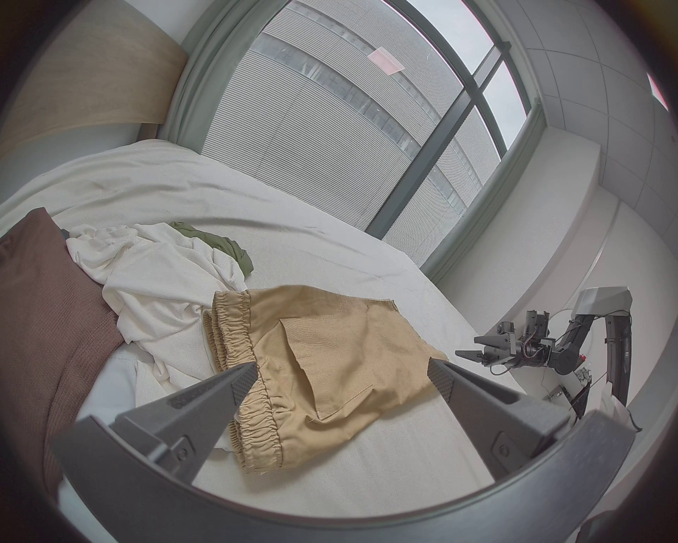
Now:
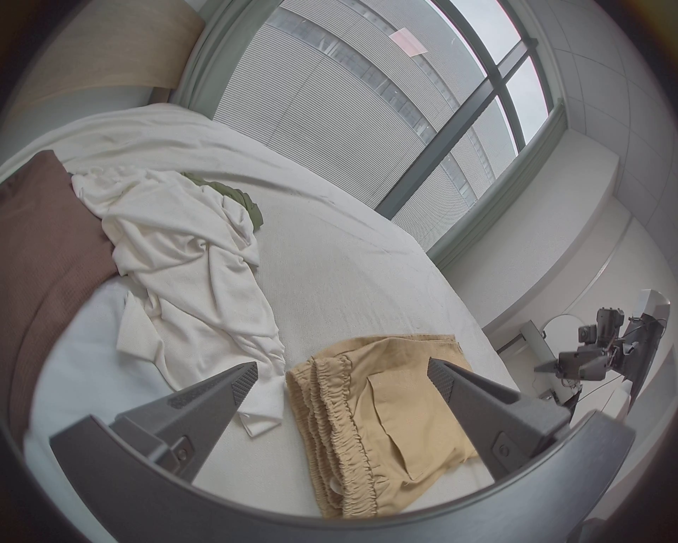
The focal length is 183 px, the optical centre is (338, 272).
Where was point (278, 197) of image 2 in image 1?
[267, 237]
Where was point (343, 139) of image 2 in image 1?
[329, 165]
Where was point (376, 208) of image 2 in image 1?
[367, 228]
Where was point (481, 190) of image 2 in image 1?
[469, 197]
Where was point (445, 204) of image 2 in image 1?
[434, 218]
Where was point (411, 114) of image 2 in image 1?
[395, 130]
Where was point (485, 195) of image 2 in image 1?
[474, 202]
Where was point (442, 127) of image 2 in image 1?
[426, 140]
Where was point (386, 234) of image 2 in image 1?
[377, 257]
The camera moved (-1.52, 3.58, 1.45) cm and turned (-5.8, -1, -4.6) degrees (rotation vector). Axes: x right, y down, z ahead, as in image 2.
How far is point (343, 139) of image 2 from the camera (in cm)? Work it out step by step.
Match in image 1: (329, 165)
Lens distortion: too large to triangulate
Estimated depth ~ 101.5 cm
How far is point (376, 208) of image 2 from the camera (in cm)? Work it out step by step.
Match in image 1: (367, 228)
Lens distortion: small
Without the rotation = (367, 228) rotated by (5.8, 1, 4.6) degrees = (376, 210)
Parallax in y = 210 - 208 = 2 px, too small to triangulate
Estimated depth ~ 146.1 cm
